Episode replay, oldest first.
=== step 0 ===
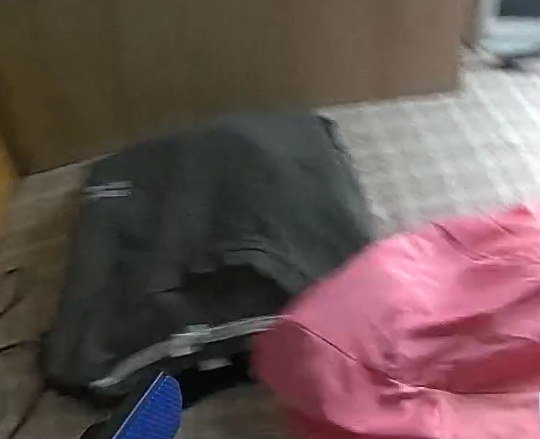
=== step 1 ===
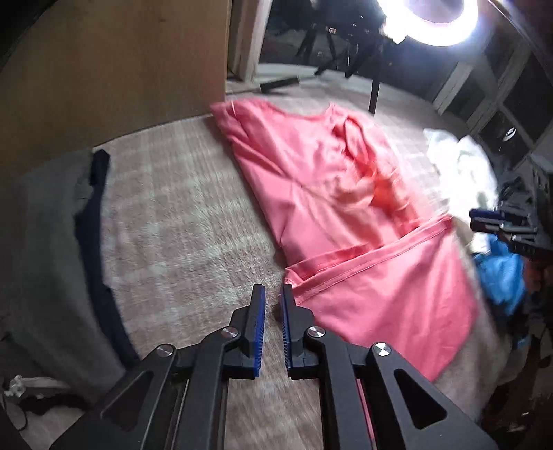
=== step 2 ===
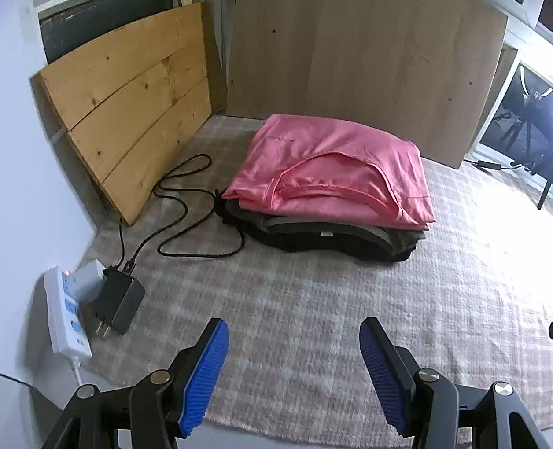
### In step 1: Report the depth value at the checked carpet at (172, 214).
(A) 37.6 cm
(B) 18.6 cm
(B) 18.6 cm

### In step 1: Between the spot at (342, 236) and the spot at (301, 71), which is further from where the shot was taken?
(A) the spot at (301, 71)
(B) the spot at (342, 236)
(A) the spot at (301, 71)

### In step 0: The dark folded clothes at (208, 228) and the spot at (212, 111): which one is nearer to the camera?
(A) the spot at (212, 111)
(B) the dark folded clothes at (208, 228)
(B) the dark folded clothes at (208, 228)

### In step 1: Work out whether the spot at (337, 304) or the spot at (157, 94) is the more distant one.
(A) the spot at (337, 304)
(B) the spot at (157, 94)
(B) the spot at (157, 94)

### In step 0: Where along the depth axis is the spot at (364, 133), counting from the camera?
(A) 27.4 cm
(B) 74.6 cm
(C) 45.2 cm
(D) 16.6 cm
(C) 45.2 cm

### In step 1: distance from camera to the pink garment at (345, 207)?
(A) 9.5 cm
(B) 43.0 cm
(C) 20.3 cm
(C) 20.3 cm

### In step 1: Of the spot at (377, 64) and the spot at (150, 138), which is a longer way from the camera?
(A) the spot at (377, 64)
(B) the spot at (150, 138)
(A) the spot at (377, 64)

